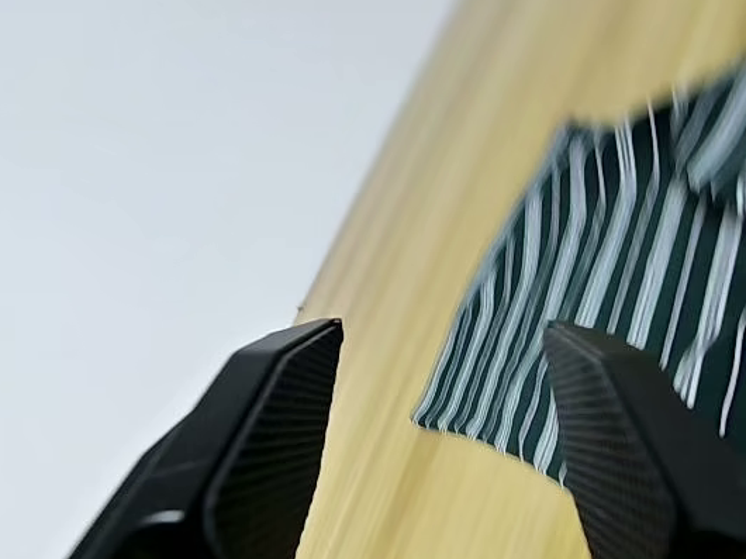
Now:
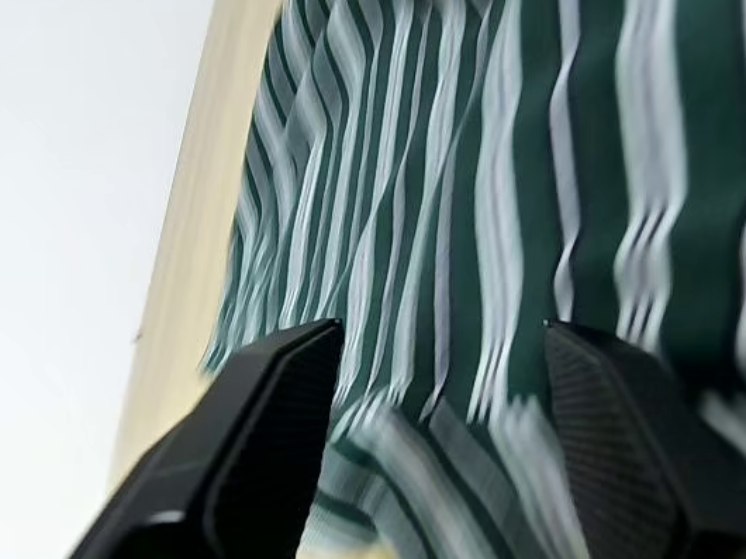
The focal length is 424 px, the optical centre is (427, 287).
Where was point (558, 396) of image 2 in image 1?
on the gripper
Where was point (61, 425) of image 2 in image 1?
hidden
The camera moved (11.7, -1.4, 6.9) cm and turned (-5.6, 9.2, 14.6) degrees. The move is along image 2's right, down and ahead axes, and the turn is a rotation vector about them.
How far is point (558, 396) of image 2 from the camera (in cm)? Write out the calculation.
Same point in image 1: it moves with the camera, so can't triangulate
Depth ~ 8.6 cm
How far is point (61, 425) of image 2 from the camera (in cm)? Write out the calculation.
Same point in image 1: hidden, so can't triangulate
Depth ~ 59.2 cm
